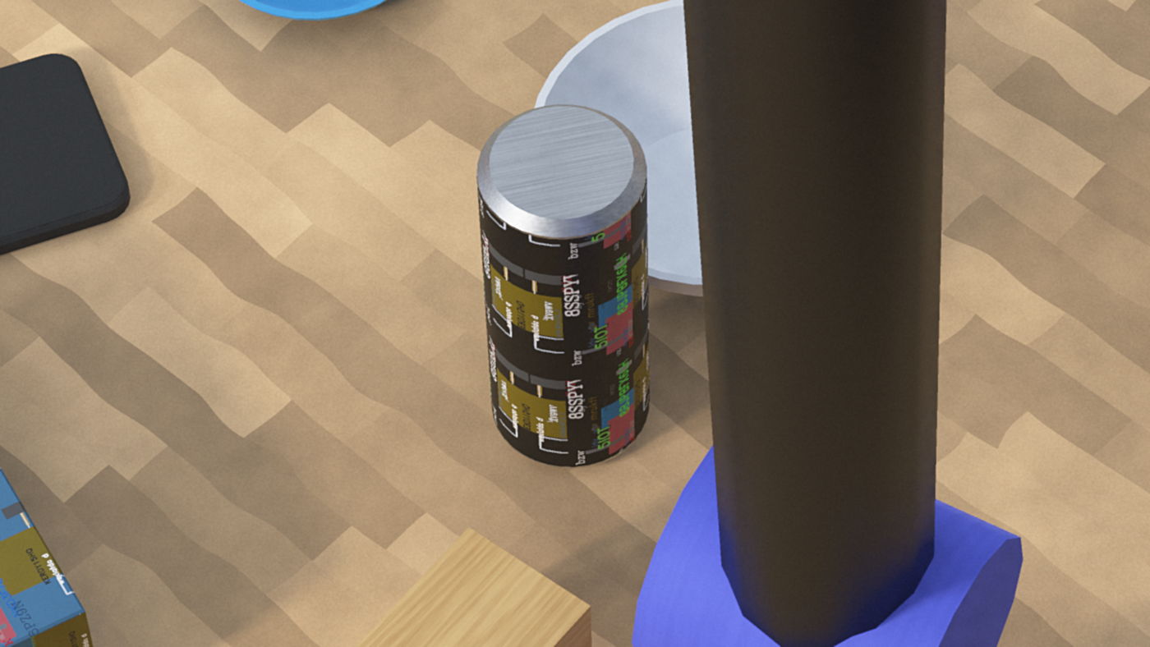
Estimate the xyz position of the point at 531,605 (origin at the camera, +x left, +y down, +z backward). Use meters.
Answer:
(0.014, 0.088, -1.280)

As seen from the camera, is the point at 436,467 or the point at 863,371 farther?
the point at 436,467

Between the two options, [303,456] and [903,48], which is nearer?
[903,48]

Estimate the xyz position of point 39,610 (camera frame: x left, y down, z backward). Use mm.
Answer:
(165, 89, -1267)

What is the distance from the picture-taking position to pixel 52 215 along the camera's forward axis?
1.429 metres

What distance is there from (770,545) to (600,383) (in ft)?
0.861

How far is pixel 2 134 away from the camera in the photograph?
4.759 ft

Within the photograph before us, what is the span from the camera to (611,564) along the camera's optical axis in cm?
134.8

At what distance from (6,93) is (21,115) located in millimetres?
12

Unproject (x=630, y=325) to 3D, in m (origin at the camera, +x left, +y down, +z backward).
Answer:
(-0.018, 0.001, -1.318)

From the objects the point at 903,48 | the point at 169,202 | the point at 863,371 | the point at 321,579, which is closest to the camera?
the point at 903,48

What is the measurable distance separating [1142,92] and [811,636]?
1.355ft

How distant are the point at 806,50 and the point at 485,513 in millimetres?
501

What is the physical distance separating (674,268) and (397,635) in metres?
0.202

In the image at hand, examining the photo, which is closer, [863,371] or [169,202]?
[863,371]

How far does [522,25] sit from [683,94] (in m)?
0.073

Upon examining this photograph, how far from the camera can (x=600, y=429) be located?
4.431ft

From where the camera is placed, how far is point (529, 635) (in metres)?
1.273

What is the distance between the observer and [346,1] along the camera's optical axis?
1.489 m

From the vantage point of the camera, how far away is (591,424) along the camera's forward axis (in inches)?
53.04

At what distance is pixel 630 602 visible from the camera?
4.393 feet

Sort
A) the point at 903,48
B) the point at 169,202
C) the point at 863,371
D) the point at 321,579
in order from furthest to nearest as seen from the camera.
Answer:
the point at 169,202
the point at 321,579
the point at 863,371
the point at 903,48

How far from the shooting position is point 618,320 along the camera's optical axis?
1309 millimetres
